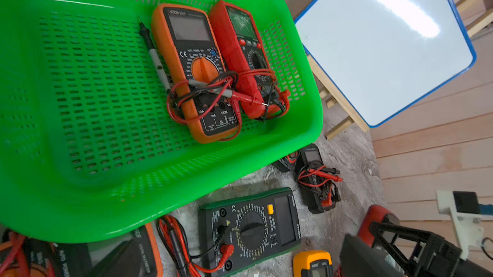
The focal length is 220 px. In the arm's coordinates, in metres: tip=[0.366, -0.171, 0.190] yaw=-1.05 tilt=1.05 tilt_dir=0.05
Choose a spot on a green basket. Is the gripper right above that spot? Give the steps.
Green basket: at (77, 160)
Going straight down, the gripper lands at: (147, 236)
Offset right in the picture: about -0.064 m
Offset up in the picture: about 0.062 m
Picture right, in the arm's axes = (cos(yaw), sin(yaw)) = (cos(-1.05), sin(-1.05)) = (0.498, -0.867)
Picture up, in the arm's axes = (-sin(yaw), cos(yaw)) = (0.867, 0.498)
Move = offset right * picture right + offset up * picture up = -0.064 * (0.498, -0.867) + 0.062 * (0.867, 0.498) = (0.022, 0.086) m
New position = tip + move = (0.366, -0.171) + (0.022, 0.086) = (0.388, -0.085) m
Length of the move = sqrt(0.022^2 + 0.086^2) = 0.089 m
Lined up (within 0.02 m)? 0.089 >= 0.02, so no
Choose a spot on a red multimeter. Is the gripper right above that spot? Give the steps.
Red multimeter: at (238, 37)
Going straight down, the gripper lands at: (147, 236)
Offset right in the picture: about 0.081 m
Offset up in the picture: about 0.241 m
Picture right, in the arm's axes = (cos(yaw), sin(yaw)) = (cos(-1.05), sin(-1.05)) = (0.498, -0.867)
Picture up, in the arm's axes = (-sin(yaw), cos(yaw)) = (0.867, 0.498)
Move = offset right * picture right + offset up * picture up = 0.081 * (0.498, -0.867) + 0.241 * (0.867, 0.498) = (0.249, 0.050) m
New position = tip + move = (0.366, -0.171) + (0.249, 0.050) = (0.615, -0.121) m
Length of the move = sqrt(0.249^2 + 0.050^2) = 0.254 m
Lined up (within 0.02 m)? 0.254 >= 0.02, so no
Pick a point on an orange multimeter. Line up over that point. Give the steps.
Orange multimeter: at (182, 32)
Going straight down, the gripper lands at: (147, 236)
Offset right in the picture: about 0.004 m
Offset up in the picture: about 0.216 m
Picture right, in the arm's axes = (cos(yaw), sin(yaw)) = (cos(-1.05), sin(-1.05)) = (0.498, -0.867)
Picture up, in the arm's axes = (-sin(yaw), cos(yaw)) = (0.867, 0.498)
Move = offset right * picture right + offset up * picture up = 0.004 * (0.498, -0.867) + 0.216 * (0.867, 0.498) = (0.189, 0.104) m
New position = tip + move = (0.366, -0.171) + (0.189, 0.104) = (0.555, -0.067) m
Length of the move = sqrt(0.189^2 + 0.104^2) = 0.216 m
Lined up to begin with (within 0.02 m)? 0.216 >= 0.02, so no
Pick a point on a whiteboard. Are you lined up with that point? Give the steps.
Whiteboard: at (381, 29)
Going straight down, the gripper lands at: (147, 236)
Offset right in the picture: about 0.295 m
Offset up in the picture: about 0.293 m
Picture right, in the arm's axes = (cos(yaw), sin(yaw)) = (cos(-1.05), sin(-1.05)) = (0.498, -0.867)
Picture up, in the arm's axes = (-sin(yaw), cos(yaw)) = (0.867, 0.498)
Move = offset right * picture right + offset up * picture up = 0.295 * (0.498, -0.867) + 0.293 * (0.867, 0.498) = (0.401, -0.110) m
New position = tip + move = (0.366, -0.171) + (0.401, -0.110) = (0.767, -0.281) m
Length of the move = sqrt(0.401^2 + (-0.110)^2) = 0.416 m
Lined up (within 0.02 m)? 0.416 >= 0.02, so no
